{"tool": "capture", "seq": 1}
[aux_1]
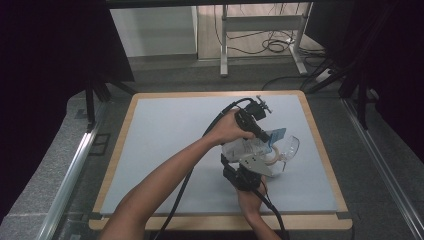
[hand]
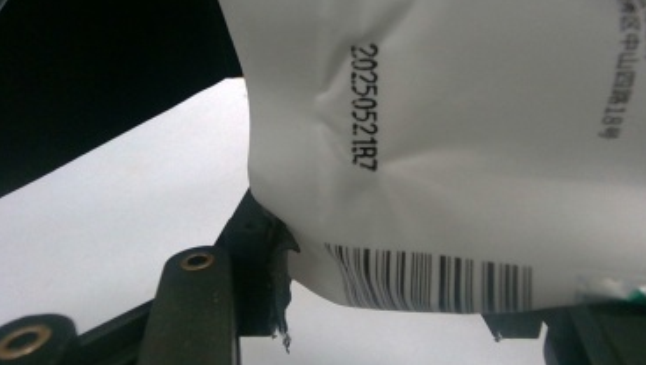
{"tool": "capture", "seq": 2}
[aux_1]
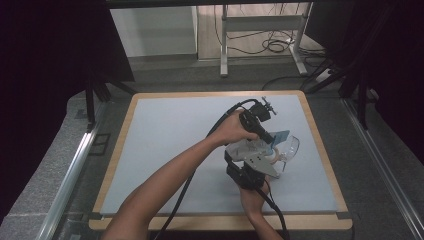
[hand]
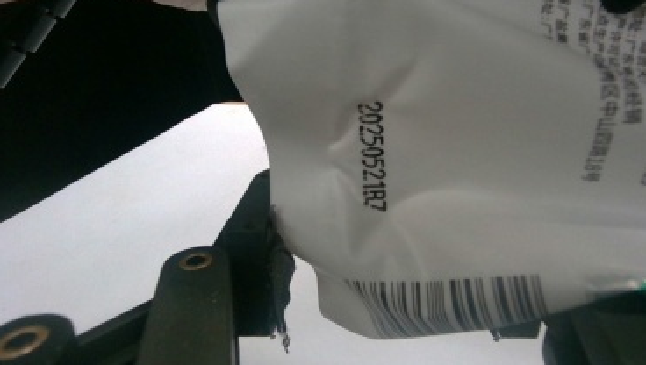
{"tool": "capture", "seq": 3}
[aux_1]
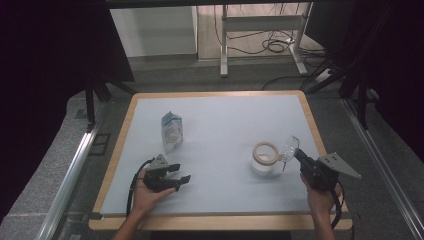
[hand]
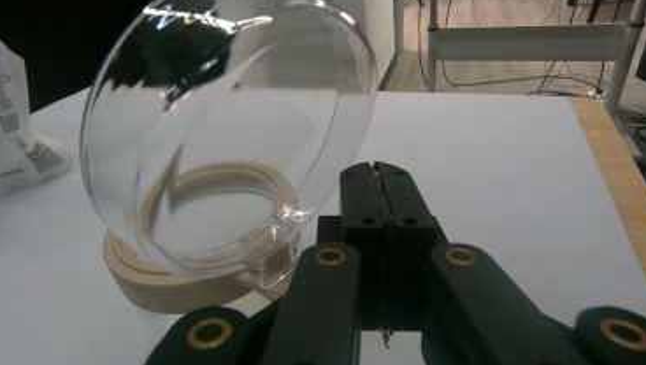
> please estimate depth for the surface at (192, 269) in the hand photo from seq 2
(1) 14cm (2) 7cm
2
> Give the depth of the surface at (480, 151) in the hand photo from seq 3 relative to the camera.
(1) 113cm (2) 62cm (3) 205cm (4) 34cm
4
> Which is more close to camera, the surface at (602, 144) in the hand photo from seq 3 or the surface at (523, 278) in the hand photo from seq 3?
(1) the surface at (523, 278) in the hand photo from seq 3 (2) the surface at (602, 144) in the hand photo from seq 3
1
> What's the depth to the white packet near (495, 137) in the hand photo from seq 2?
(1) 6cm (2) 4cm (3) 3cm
1
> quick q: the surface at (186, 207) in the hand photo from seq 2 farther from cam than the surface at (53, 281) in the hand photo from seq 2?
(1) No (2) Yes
2
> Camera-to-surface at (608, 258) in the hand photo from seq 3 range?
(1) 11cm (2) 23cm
2
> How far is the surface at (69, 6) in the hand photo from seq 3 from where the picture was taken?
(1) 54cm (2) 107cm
2
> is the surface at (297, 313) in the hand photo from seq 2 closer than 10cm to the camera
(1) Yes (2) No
2
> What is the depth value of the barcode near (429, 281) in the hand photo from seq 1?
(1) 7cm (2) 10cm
1
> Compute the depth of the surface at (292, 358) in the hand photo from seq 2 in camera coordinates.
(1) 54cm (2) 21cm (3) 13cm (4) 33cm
2
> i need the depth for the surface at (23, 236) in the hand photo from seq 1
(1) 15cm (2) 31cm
2
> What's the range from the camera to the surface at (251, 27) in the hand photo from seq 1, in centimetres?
7cm.
